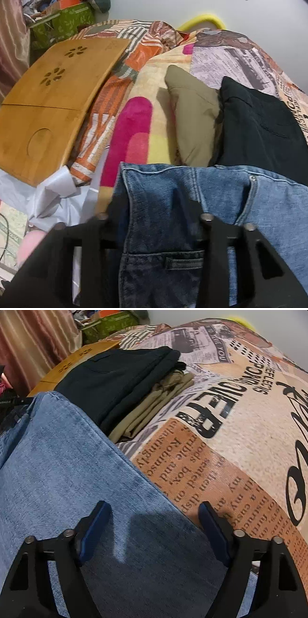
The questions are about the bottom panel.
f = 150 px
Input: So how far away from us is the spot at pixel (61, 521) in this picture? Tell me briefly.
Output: I'd say 4.0 inches.
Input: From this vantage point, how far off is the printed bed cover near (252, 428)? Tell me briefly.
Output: Its depth is about 5.2 inches.
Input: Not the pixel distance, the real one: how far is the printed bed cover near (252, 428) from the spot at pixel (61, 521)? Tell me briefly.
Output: They're about 8.3 inches apart.
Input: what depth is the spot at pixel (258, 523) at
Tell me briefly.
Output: About 4.2 inches.
